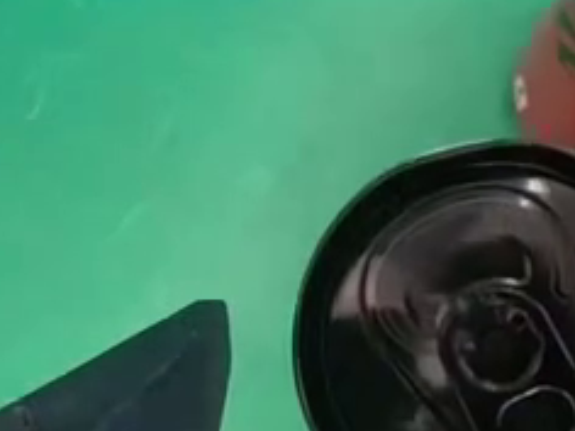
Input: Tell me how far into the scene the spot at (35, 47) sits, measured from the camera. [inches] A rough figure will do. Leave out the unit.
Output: 11
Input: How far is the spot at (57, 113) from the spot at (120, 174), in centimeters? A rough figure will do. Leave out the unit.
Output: 3
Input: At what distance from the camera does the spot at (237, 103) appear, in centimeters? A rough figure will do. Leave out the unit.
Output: 27
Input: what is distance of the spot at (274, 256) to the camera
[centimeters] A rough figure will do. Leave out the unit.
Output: 26
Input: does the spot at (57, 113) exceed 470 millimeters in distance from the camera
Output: no
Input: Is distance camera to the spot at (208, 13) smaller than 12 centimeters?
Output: no
